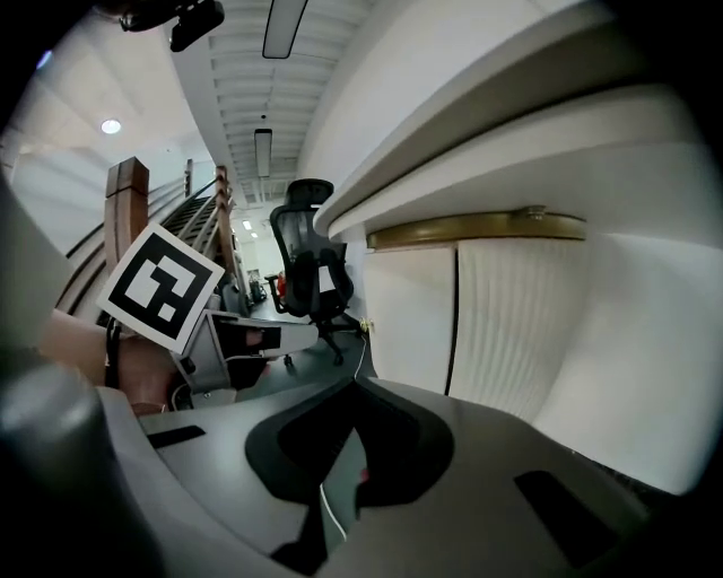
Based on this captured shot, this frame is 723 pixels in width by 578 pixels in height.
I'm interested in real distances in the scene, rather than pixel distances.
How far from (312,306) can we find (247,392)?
664mm

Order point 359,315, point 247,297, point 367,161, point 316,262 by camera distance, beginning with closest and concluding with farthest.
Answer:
point 367,161, point 316,262, point 359,315, point 247,297

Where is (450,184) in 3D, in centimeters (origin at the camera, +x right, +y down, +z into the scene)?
(4.0, -4.7, 6.3)

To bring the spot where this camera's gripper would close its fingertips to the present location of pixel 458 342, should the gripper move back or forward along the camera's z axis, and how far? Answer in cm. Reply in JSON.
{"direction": "forward", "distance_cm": 5.3}

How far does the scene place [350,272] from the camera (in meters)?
1.455

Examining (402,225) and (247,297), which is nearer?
(402,225)

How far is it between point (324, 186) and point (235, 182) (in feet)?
10.262

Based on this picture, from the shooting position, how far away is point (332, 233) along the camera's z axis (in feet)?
0.684

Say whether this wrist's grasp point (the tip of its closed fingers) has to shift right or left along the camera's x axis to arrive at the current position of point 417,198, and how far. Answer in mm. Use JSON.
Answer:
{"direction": "right", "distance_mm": 38}

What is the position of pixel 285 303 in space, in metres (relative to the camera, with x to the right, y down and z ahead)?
(-0.456, 0.071, 0.998)

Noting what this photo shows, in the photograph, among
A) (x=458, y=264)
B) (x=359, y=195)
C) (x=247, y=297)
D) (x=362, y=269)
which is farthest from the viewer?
(x=247, y=297)

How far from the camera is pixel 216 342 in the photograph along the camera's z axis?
96 millimetres

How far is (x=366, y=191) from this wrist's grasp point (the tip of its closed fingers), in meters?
0.123

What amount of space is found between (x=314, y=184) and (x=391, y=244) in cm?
92.0

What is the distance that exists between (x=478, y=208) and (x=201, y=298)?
0.682ft

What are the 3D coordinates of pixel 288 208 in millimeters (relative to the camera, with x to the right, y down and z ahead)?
(-382, -450, 828)

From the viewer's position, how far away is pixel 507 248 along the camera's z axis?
0.380 feet

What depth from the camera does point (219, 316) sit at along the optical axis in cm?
10.9

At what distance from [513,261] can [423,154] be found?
12.2 centimetres

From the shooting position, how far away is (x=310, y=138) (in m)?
1.812

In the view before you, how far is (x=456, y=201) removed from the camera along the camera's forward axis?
8.9 cm

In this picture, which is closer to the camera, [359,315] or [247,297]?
[359,315]

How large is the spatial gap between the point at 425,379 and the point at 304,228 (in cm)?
96.0

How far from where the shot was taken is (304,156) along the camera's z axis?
2.167m

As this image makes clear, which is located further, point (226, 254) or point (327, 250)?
point (226, 254)

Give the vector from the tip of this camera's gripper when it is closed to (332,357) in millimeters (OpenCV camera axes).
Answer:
(-179, 404, 1025)

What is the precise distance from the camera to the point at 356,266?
1.337 m
